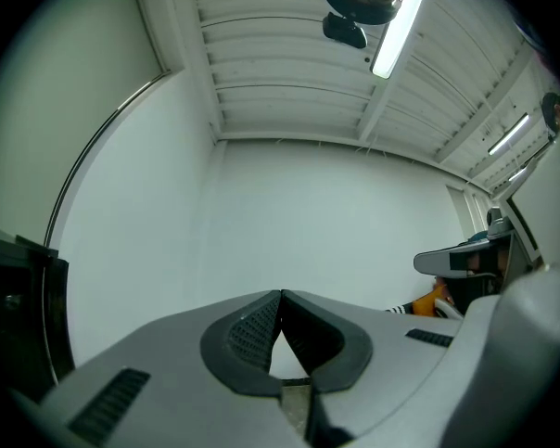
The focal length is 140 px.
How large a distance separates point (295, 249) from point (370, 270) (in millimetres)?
824

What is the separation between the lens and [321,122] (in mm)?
1607

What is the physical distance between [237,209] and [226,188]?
0.999 ft

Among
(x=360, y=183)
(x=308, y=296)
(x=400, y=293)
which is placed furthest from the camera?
(x=360, y=183)

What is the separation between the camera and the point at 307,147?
174.9 cm

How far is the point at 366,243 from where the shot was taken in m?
1.355

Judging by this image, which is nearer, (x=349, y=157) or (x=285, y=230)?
(x=285, y=230)

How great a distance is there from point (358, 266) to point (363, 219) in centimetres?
53.4

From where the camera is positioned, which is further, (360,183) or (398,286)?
(360,183)

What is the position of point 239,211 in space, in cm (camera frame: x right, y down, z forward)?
(-42.3, -12.7, 142.3)

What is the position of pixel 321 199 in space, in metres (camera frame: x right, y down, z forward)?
(0.458, -0.268, 1.499)

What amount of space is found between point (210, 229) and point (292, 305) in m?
1.452

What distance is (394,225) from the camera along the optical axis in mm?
1424

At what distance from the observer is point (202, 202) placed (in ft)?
4.613

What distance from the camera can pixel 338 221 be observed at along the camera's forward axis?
1.427m

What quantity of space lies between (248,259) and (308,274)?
1.914 feet

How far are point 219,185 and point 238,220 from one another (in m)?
0.508

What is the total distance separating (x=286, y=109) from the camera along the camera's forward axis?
146.2 centimetres

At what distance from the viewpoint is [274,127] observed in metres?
1.607

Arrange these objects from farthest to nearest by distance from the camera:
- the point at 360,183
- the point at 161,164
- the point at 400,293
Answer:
the point at 360,183 → the point at 400,293 → the point at 161,164

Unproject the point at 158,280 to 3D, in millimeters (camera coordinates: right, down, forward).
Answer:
(-899, 423, 793)

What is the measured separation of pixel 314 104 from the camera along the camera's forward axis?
1.372 metres

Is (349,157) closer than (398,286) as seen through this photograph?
No
